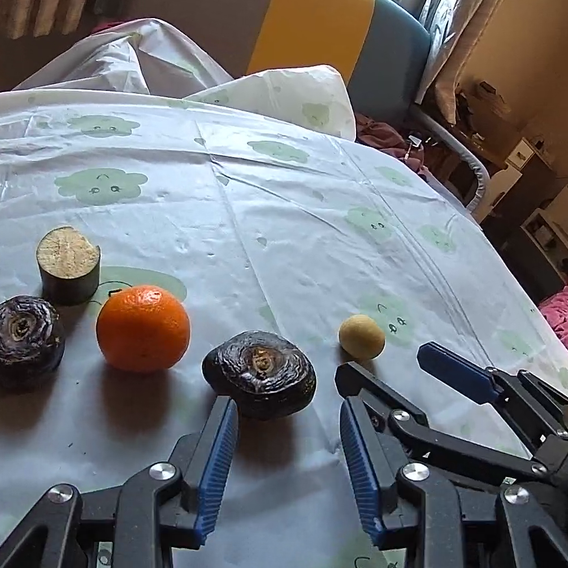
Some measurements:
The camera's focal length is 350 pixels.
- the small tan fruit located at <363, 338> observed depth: 0.20m
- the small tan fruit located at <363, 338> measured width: 0.03m
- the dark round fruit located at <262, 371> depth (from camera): 0.15m
